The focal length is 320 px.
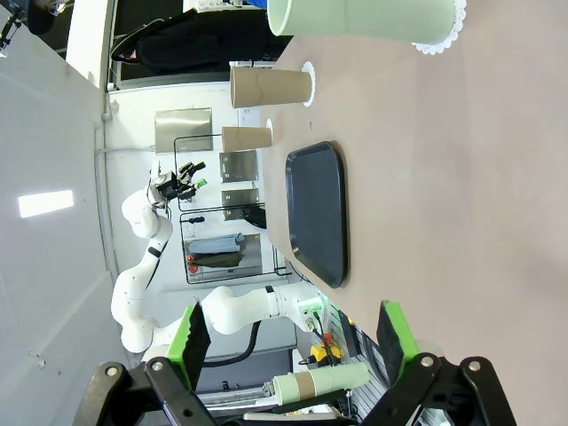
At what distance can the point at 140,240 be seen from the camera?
163.42 inches

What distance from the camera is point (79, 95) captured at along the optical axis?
3085 millimetres

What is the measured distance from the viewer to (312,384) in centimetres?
76.3

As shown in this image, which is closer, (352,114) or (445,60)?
(445,60)

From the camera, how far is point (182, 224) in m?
4.268

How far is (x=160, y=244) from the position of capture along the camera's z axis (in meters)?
1.038

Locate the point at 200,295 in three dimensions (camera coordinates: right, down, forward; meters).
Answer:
(-1.216, 0.987, 4.380)

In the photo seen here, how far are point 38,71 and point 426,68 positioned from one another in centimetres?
324.3

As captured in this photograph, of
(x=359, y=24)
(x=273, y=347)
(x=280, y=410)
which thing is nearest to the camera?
(x=359, y=24)

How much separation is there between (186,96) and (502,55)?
459.8 centimetres

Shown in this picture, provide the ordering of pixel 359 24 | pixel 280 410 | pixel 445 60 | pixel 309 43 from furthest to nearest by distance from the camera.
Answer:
pixel 280 410, pixel 309 43, pixel 445 60, pixel 359 24

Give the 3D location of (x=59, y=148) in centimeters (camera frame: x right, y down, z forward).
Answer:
(-230.7, -77.8, 263.9)

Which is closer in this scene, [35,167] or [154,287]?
[35,167]

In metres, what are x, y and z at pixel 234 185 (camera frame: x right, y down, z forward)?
(-0.712, -0.544, 4.400)

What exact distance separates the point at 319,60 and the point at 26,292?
2.572m

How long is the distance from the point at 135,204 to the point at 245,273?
362.9 cm

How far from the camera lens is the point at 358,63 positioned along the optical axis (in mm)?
419

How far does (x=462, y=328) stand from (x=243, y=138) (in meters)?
0.853

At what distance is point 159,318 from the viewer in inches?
167.95

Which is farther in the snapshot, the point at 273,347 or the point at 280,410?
the point at 273,347

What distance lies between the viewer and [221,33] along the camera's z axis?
202.3 centimetres

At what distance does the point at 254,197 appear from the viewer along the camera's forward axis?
4474 mm

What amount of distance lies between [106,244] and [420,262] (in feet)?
14.036
